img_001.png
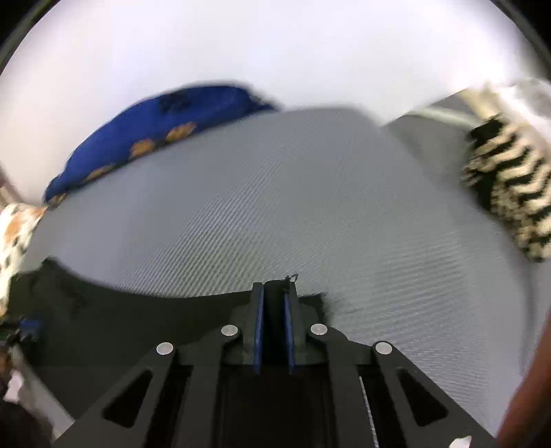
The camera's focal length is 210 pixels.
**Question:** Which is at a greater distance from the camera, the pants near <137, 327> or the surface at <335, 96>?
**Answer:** the surface at <335, 96>

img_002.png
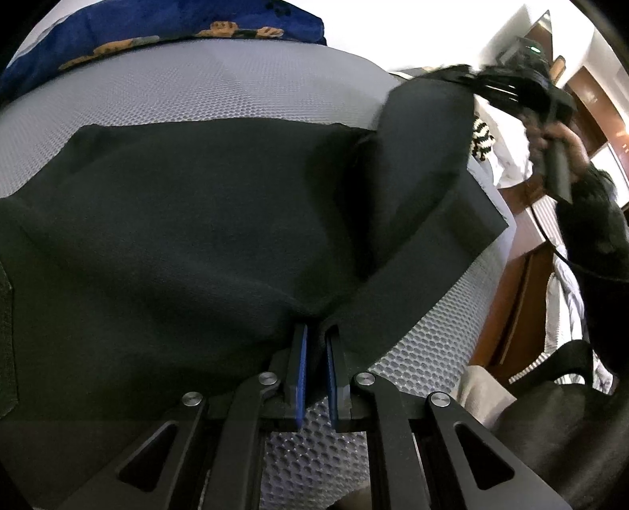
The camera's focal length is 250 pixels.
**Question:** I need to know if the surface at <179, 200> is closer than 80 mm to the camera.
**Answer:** no

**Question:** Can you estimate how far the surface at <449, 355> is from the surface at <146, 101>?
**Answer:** 351 mm

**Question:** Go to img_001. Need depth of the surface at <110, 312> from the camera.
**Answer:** 176 mm

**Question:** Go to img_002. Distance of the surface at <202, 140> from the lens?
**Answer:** 155 mm

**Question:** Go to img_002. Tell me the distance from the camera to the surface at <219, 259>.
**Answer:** 129 mm

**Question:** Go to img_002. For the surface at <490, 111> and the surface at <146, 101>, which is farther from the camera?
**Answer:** the surface at <490, 111>

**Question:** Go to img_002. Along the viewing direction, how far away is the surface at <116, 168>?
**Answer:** 118 mm

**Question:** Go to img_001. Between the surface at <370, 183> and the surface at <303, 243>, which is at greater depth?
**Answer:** the surface at <370, 183>

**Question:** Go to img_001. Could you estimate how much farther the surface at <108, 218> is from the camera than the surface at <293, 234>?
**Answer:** 88 mm

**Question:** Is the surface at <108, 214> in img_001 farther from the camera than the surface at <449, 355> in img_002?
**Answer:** yes

